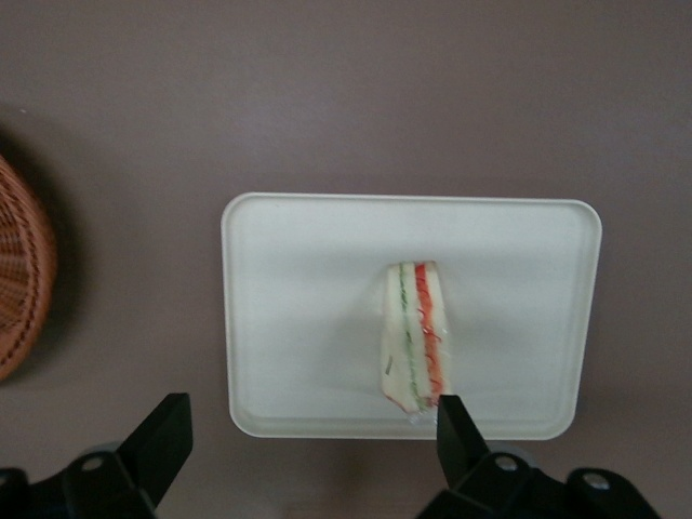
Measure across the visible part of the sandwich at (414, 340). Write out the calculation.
Physical span ≈ 14.7 cm
Opposite edges: (412, 261), (417, 414)
Apparent span = √((417 − 412)² + (414 − 261)²) = 153 px
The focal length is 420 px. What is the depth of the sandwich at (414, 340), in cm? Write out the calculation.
Depth = focal length × physical span / apparent span = 420 × 14.7 / 153 = 40.4 cm
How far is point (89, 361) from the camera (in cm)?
44.9
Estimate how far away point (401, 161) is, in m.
0.408
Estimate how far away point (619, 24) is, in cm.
38.3
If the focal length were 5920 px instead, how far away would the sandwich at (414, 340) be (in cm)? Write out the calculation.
Depth = focal length × physical span / apparent span = 5920 × 14.7 / 153 = 568.8 cm
